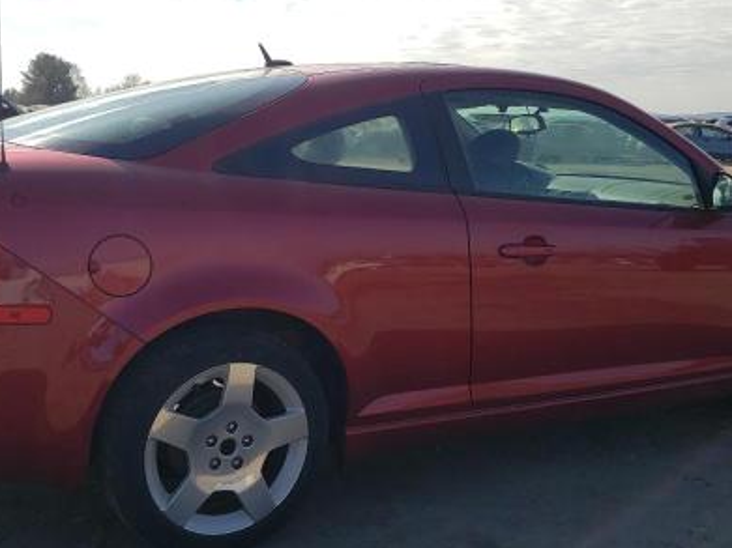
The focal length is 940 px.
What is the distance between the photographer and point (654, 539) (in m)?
3.14

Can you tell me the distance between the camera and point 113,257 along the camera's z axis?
263 centimetres

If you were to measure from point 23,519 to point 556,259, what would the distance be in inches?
81.3

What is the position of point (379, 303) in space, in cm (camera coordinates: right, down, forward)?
(4, 10, 305)

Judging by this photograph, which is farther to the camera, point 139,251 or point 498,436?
point 498,436

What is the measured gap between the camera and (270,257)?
285cm

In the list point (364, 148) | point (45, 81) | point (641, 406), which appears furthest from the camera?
point (45, 81)

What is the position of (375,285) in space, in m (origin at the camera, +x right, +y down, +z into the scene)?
(0.03, 0.04, 3.04)

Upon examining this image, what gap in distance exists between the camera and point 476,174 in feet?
11.0

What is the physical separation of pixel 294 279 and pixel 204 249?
11.9 inches

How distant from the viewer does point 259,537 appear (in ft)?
9.74

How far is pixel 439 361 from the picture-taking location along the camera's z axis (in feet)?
10.6

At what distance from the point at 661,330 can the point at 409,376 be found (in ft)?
3.81

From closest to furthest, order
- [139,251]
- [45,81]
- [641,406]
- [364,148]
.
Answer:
[139,251]
[364,148]
[641,406]
[45,81]

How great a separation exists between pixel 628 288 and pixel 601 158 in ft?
1.92

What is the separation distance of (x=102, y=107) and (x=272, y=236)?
1.08 m

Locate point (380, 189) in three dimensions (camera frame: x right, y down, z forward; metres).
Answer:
(0.05, -0.28, 3.14)

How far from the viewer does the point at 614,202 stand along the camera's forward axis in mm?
3656

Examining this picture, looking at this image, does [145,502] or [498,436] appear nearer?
[145,502]

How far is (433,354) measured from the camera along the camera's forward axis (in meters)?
3.20

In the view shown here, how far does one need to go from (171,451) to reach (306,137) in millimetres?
1094

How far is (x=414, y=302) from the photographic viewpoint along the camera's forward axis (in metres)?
3.12

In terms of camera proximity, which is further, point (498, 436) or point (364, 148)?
point (498, 436)
